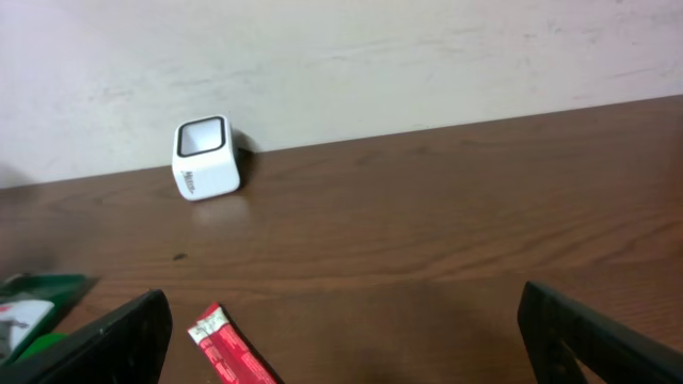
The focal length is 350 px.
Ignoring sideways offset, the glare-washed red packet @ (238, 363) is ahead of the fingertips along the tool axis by 10.9 cm.
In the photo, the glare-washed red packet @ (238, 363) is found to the left of the gripper.
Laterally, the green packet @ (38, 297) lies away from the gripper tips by 31.3 cm to the left.
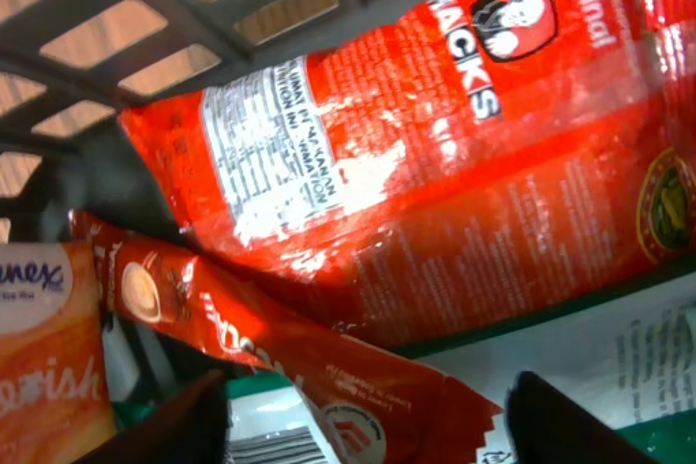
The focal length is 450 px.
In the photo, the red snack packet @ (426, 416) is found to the right of the gripper.
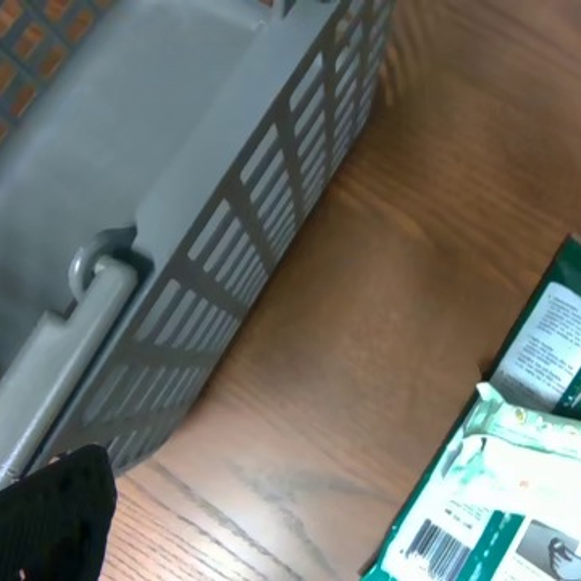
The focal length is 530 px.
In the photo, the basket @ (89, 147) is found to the left of the gripper.
